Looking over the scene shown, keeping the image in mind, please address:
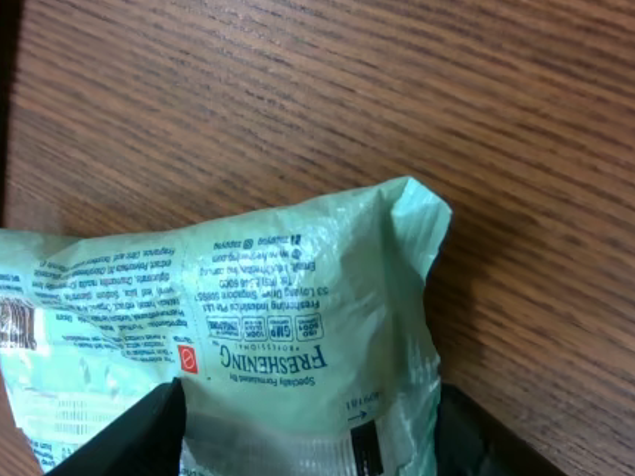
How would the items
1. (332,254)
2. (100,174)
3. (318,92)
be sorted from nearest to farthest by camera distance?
1. (332,254)
2. (318,92)
3. (100,174)

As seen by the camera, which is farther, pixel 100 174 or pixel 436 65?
pixel 100 174

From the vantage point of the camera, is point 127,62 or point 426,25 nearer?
point 426,25

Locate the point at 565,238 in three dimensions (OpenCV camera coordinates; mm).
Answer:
(46, 0, 90)

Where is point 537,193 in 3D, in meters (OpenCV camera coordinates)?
(0.041, -0.008, 0.090)

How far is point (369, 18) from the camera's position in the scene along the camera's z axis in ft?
0.303

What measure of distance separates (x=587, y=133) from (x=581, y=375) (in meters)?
0.047

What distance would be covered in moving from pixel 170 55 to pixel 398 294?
0.076 metres

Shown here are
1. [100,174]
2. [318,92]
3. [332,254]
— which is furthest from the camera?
[100,174]

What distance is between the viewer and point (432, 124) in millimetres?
93

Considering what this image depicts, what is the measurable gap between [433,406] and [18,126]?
0.131m

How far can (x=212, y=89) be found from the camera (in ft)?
0.355

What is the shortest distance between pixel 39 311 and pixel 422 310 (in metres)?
0.088

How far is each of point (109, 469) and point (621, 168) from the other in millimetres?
94

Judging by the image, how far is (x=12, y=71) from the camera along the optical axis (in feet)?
0.421

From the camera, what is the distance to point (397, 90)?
94 mm

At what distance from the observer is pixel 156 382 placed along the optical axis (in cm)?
9.8

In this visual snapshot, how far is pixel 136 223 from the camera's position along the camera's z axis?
0.414ft

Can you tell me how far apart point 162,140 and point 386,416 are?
0.081 metres

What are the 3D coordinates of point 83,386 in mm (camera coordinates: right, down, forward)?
(-54, 35, 110)

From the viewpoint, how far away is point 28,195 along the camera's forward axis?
0.138m

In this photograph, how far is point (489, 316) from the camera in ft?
0.325
